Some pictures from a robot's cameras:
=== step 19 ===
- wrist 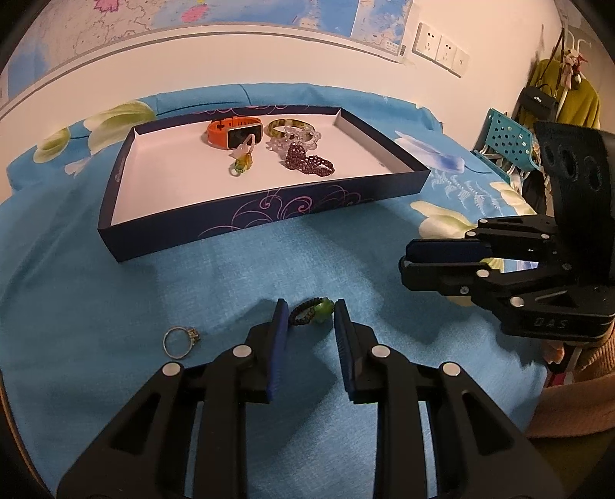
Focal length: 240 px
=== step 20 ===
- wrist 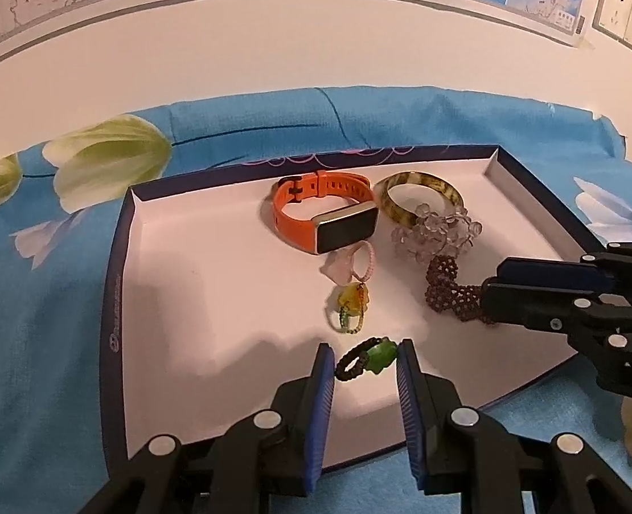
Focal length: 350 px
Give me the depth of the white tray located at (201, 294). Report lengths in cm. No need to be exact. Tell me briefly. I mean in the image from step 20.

18 centimeters.

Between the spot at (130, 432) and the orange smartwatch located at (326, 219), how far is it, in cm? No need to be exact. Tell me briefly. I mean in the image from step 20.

Roughly 14 centimeters in a straight line.

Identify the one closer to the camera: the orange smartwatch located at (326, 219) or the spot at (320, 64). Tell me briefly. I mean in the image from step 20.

Looks like the orange smartwatch located at (326, 219).

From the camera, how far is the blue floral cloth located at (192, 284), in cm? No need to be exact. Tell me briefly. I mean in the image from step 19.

I'd estimate 13 centimeters.

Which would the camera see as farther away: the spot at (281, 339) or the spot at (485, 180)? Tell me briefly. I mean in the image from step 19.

The spot at (485, 180) is more distant.

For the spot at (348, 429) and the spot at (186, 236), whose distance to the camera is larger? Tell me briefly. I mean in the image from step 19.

It would be the spot at (186, 236).

